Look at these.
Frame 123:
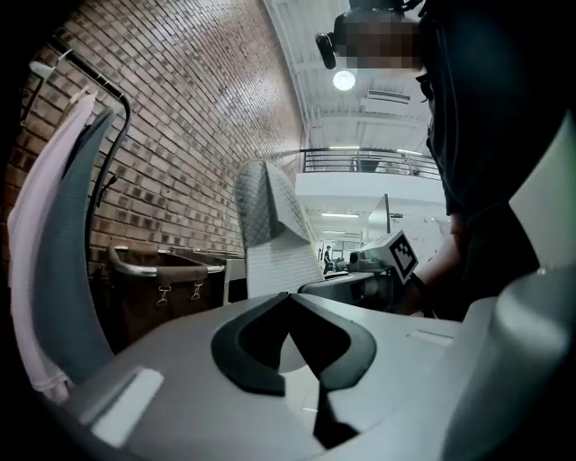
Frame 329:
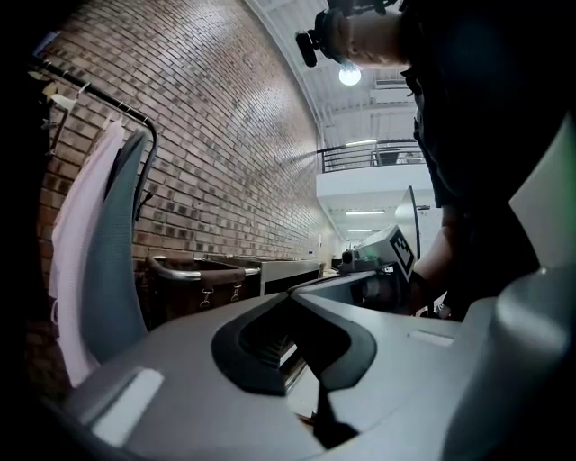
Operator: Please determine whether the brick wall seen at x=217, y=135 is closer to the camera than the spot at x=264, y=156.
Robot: Yes.
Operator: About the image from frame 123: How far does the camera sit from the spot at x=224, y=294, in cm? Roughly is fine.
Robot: Roughly 43 cm.
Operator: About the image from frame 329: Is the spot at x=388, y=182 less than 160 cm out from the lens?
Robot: No.
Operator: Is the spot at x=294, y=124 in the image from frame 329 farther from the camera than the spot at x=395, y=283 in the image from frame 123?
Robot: Yes.
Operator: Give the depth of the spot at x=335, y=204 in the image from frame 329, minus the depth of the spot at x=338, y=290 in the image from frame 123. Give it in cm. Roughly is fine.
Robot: 346 cm.
